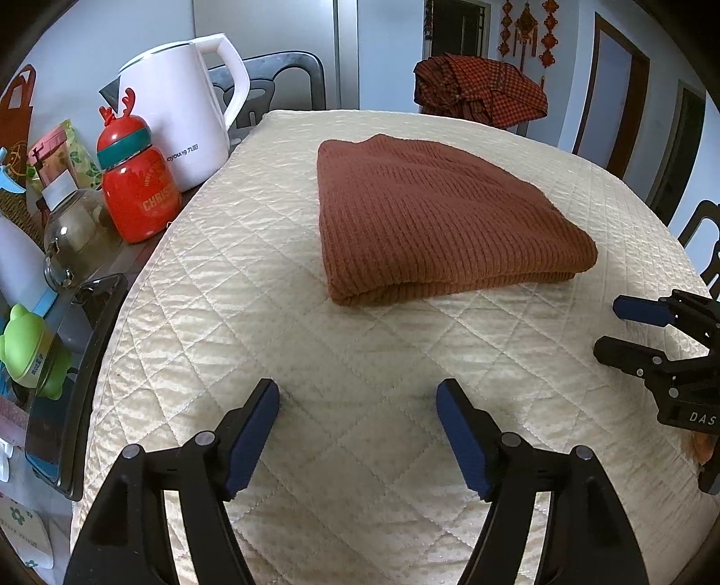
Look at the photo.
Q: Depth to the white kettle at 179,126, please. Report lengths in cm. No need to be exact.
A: 22 centimeters
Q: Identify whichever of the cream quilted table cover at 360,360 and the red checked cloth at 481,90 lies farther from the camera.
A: the red checked cloth
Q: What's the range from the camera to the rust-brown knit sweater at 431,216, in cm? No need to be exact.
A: 14 centimeters
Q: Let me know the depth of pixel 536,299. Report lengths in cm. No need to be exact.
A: 15 centimeters
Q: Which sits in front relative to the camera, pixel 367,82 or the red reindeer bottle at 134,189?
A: the red reindeer bottle at 134,189
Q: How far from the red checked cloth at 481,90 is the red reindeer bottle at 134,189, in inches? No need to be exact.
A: 40 inches
